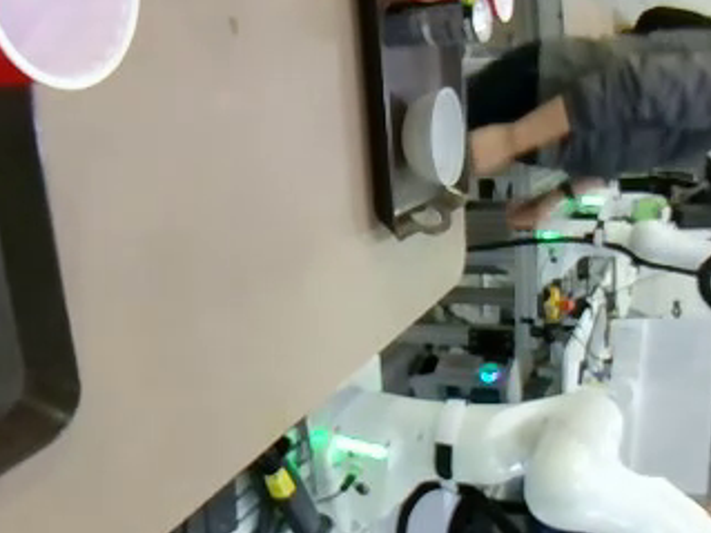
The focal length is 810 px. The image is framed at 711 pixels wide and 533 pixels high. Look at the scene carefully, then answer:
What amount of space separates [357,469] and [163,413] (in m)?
0.657

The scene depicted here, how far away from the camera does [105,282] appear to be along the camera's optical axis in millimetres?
560

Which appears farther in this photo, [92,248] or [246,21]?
[246,21]

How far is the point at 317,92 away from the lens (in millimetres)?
893

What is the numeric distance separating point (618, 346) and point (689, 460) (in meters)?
0.578

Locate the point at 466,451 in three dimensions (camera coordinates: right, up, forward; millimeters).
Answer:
(170, -277, 1193)

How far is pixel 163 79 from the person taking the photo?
61.0 cm

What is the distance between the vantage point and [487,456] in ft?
3.871

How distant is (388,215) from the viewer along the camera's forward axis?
104.2 centimetres

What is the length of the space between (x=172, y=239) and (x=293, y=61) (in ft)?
0.934

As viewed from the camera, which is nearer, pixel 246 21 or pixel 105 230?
pixel 105 230

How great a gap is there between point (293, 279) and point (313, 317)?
2.71 inches

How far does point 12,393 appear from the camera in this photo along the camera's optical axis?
457 millimetres

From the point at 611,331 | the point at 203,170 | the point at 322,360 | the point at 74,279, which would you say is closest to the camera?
the point at 74,279

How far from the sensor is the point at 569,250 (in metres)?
3.049

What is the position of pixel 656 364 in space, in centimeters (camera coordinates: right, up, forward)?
(124.0, -38.2, 315.6)

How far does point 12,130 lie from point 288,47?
0.437 m

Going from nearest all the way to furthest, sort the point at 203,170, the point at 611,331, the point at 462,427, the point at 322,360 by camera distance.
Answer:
the point at 203,170
the point at 322,360
the point at 462,427
the point at 611,331

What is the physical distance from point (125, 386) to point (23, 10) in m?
0.317

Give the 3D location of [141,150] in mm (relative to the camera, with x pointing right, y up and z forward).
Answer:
(-161, 90, 595)

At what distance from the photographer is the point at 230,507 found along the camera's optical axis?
0.936 m

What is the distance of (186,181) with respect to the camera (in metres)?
0.648

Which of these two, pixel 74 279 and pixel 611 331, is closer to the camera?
pixel 74 279
